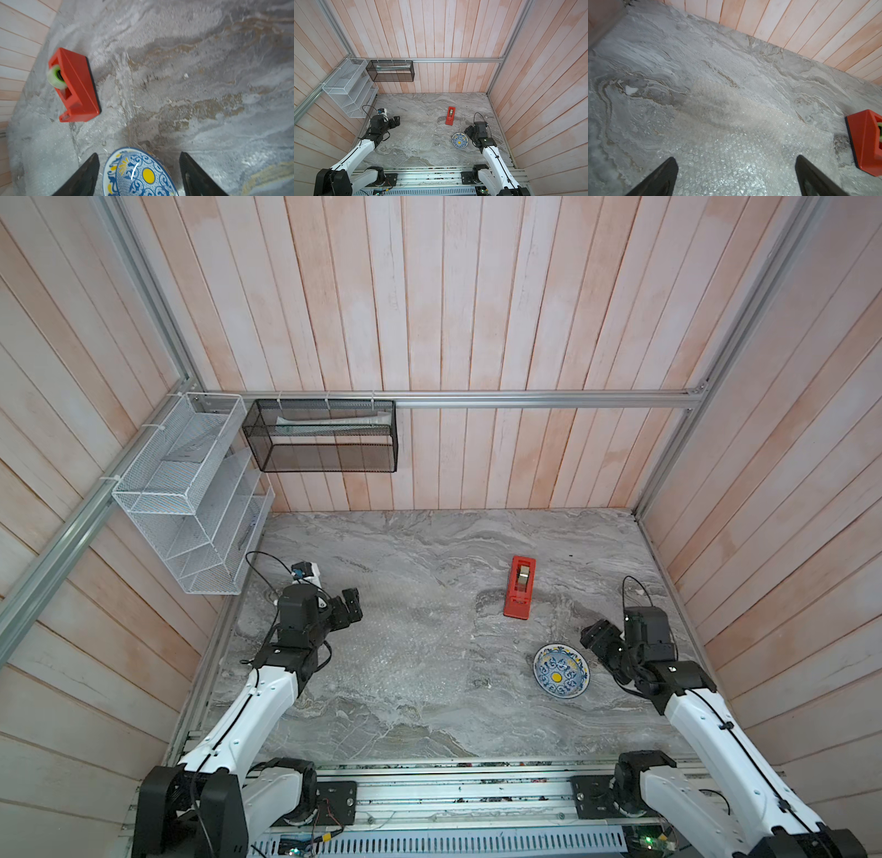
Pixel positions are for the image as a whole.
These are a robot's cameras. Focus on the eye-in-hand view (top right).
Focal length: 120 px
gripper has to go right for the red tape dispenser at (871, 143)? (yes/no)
yes

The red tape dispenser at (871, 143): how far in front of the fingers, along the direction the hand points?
0.156 m

